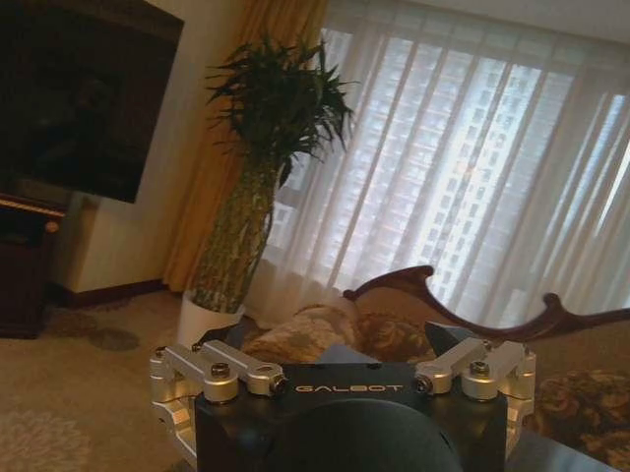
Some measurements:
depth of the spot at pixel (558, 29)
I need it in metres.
From the lens, the spot at pixel (558, 29) is about 1.956 m away.
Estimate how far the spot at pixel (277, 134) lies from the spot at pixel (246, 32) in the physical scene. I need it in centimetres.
Straight-line distance, the spot at pixel (246, 32) to the spot at pixel (277, 134): 112.5 cm.
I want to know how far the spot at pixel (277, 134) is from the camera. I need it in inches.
The range from the camera to the spot at pixel (277, 134) is 70.8 in.
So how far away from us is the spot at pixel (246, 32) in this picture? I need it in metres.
From where the picture was taken, the spot at pixel (246, 32) is about 2.491 m away.
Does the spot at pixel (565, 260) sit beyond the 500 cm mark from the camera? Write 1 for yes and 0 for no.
0
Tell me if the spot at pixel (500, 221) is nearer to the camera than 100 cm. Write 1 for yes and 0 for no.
0
